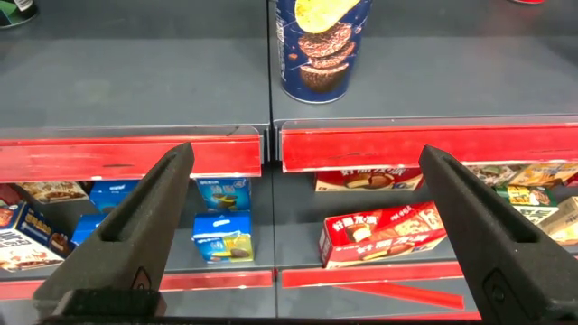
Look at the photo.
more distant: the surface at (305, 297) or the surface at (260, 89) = surface at (305, 297)
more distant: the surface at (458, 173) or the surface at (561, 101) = surface at (561, 101)
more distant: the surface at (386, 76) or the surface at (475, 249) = surface at (386, 76)
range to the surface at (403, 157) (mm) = 283
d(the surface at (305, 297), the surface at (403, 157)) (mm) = 657
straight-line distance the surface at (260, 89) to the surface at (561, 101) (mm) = 298
